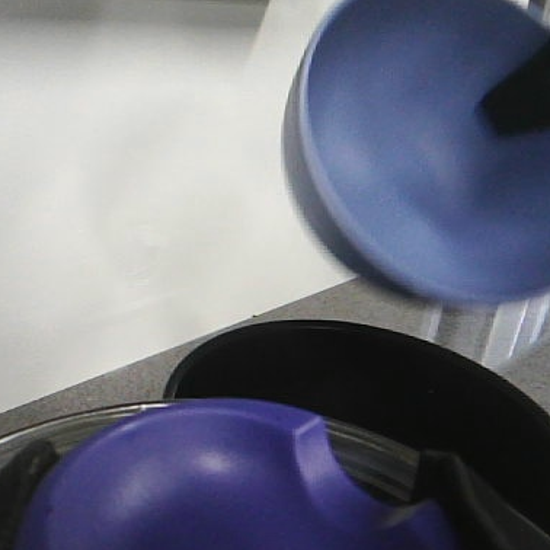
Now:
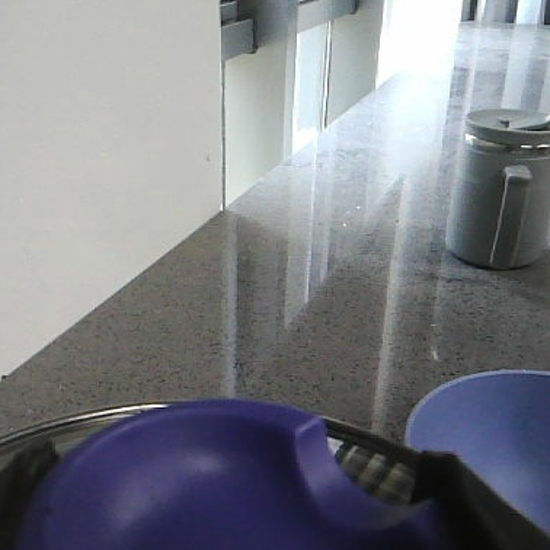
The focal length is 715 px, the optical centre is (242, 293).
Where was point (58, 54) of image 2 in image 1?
hidden
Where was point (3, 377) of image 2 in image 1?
[253, 316]
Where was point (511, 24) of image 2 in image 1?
out of view
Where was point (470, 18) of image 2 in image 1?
out of view
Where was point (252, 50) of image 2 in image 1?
hidden
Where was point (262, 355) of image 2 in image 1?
hidden
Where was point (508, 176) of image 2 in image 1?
out of view
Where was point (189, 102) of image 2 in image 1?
hidden
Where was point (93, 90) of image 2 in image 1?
hidden
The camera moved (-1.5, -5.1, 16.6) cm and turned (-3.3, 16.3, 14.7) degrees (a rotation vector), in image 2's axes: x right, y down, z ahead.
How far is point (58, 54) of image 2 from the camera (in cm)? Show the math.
In image 1: hidden, so can't triangulate
Depth by eye: about 45.9 cm
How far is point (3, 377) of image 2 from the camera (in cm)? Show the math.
In image 1: (253, 316)
Lens distortion: small
With the camera's turn undone = (253, 316) rotated by (3.3, -16.3, -14.7) degrees = (47, 298)
Shift in y = 298 - 377 = -79 px
Pixels from centre = 298 - 293 = 5 px
Depth = (focal length * move down - pixels from centre * move ahead) / shift = (715 * (-5.1) - 5 * 16.6) / (-79) = (-3646.5 - 83) / (-79) = -3729.5 / (-79) = 47.2 cm
